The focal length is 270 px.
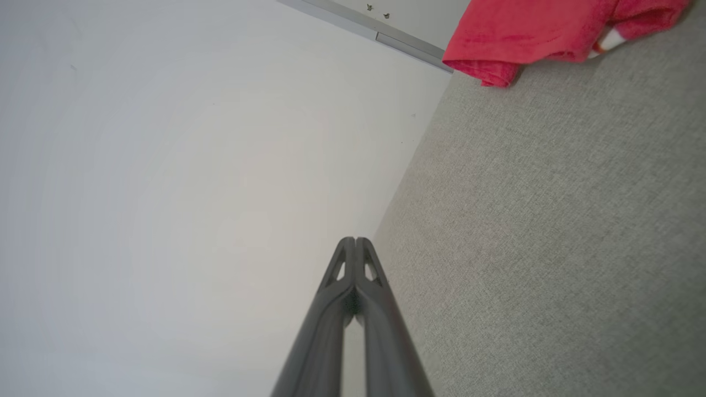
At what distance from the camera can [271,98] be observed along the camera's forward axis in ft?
1.74

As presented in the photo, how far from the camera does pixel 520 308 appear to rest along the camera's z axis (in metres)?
0.16

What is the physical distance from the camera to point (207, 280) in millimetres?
655

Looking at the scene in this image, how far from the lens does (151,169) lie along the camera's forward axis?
1.816ft

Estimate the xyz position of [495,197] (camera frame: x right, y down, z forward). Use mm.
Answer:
(106, -1, 200)

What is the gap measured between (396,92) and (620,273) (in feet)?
1.66

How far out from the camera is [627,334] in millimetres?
109

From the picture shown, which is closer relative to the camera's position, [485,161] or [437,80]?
[485,161]

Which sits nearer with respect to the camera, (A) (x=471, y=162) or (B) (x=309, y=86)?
(A) (x=471, y=162)

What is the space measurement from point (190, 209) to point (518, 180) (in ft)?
2.08

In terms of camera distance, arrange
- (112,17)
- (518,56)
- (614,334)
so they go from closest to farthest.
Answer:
1. (614,334)
2. (518,56)
3. (112,17)

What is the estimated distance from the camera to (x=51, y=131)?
49.3 centimetres

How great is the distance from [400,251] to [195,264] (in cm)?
54.4

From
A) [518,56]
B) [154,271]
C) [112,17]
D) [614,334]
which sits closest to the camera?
[614,334]

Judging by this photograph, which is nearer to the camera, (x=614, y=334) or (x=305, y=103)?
(x=614, y=334)

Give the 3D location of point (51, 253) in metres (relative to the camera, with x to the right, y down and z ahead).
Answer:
(-0.677, 0.122, 0.576)

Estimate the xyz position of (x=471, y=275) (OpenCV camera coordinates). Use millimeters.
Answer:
(89, 57, 201)

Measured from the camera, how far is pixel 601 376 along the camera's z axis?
11.3cm

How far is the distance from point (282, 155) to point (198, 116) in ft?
0.57

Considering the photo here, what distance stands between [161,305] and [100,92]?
1.639 feet

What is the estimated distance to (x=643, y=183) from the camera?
0.383 feet

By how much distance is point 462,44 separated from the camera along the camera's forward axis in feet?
0.75

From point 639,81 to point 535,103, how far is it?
62 mm
